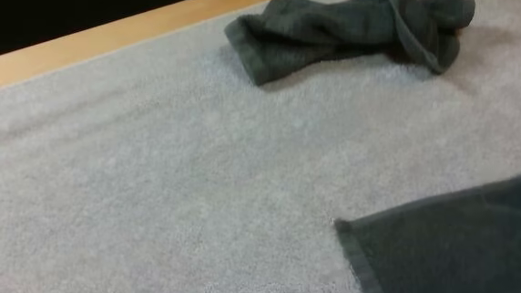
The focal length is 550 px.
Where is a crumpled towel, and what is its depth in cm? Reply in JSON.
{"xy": [351, 31], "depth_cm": 57.5}
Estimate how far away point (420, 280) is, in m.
0.420
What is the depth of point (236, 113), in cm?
54.0
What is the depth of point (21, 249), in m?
0.432
